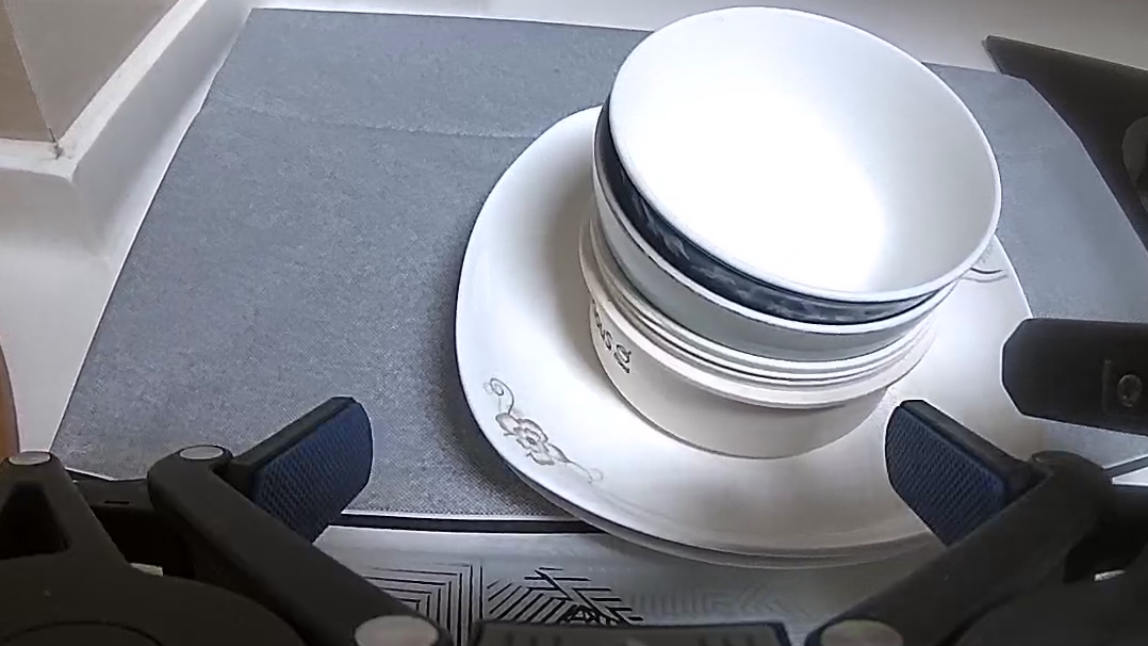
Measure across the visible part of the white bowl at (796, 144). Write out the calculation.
True size ≈ 11.9 cm
Edge pixels: (616, 75), (993, 230)
Size in pixels = √((993 − 616)² + (230 − 75)²) = 408 px
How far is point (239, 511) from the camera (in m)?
0.078
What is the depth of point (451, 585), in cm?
23.2
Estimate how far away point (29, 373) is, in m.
0.260
